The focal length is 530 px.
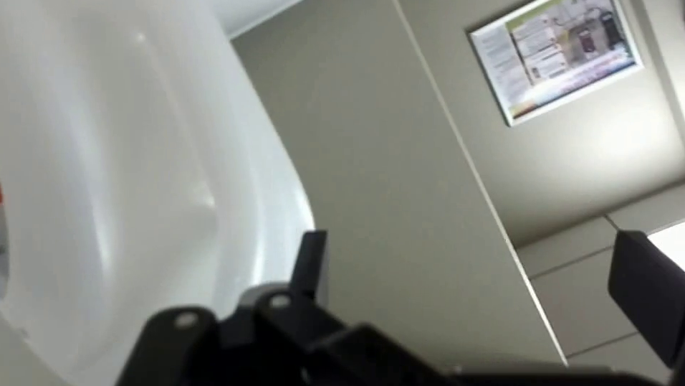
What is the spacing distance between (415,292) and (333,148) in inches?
15.22

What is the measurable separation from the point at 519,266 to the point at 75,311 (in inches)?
44.59

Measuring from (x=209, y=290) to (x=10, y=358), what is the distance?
0.868 metres

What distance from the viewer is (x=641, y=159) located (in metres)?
2.454

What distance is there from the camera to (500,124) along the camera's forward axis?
2.521 m

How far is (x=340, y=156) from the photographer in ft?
3.687

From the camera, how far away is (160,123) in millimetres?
189

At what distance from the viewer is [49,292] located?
208 millimetres

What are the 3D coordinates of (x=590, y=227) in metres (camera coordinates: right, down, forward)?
(1.200, 0.168, 2.493)

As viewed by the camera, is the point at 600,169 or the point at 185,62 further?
the point at 600,169

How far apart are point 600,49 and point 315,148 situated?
1.829m

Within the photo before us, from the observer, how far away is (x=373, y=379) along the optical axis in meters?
0.085

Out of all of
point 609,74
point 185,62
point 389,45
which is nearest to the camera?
point 185,62

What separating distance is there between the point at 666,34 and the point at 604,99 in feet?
1.204

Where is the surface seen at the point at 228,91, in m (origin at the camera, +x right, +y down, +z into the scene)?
(-0.041, -0.036, 0.189)

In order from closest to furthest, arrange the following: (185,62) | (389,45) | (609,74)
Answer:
(185,62)
(389,45)
(609,74)

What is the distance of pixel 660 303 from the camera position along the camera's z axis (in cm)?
12.9

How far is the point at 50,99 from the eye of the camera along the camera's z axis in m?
0.178

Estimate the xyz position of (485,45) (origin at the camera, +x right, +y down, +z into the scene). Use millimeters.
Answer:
(669, -689, 2423)

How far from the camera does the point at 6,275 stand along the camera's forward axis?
217mm

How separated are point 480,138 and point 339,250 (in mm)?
1588

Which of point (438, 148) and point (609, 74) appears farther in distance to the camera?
point (609, 74)

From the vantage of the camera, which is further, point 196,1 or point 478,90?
point 478,90
